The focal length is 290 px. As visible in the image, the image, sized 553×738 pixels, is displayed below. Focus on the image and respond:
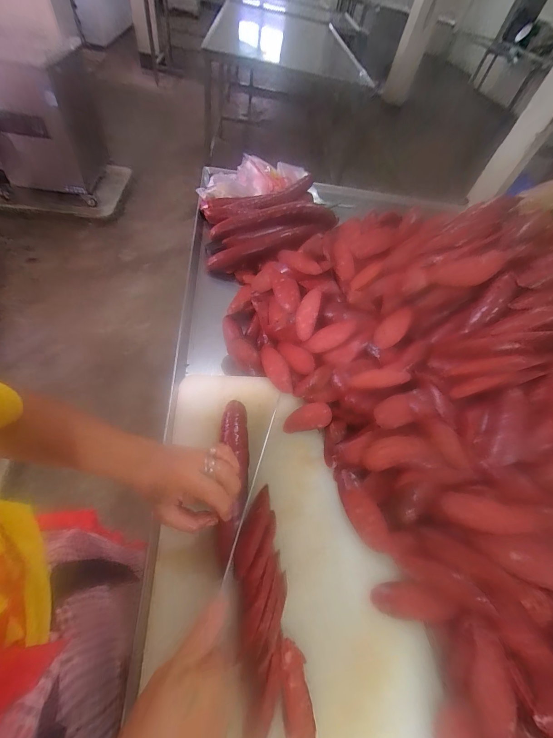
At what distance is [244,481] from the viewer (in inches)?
13.86

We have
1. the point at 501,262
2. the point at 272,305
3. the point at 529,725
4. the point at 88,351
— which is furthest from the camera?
the point at 88,351

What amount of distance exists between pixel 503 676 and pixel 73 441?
0.488 metres

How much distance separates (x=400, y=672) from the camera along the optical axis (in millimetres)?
299

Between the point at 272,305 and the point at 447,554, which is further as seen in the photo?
the point at 272,305

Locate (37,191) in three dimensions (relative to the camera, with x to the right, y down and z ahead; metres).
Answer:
(-1.469, -1.092, 1.806)

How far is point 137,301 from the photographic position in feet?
5.598

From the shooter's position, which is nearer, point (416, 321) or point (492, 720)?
point (492, 720)

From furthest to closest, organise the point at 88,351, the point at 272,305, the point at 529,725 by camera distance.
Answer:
the point at 88,351 → the point at 272,305 → the point at 529,725

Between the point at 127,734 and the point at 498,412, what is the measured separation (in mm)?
423

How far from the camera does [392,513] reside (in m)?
0.357

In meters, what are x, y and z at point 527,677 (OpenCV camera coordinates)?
(0.236, 0.289, 0.275)

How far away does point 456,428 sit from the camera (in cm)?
35.5

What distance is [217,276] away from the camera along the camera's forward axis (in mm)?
633

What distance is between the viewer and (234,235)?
25.58 inches

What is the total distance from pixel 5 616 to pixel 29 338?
1.749 m

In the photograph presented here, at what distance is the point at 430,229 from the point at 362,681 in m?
0.587

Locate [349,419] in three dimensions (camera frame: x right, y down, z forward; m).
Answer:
(0.107, 0.074, 0.430)

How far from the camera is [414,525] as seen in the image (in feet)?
1.143

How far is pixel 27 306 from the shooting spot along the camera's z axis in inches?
60.68

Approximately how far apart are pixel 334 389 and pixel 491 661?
1.059 ft

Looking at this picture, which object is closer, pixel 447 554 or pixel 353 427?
pixel 447 554

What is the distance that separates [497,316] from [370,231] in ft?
0.837
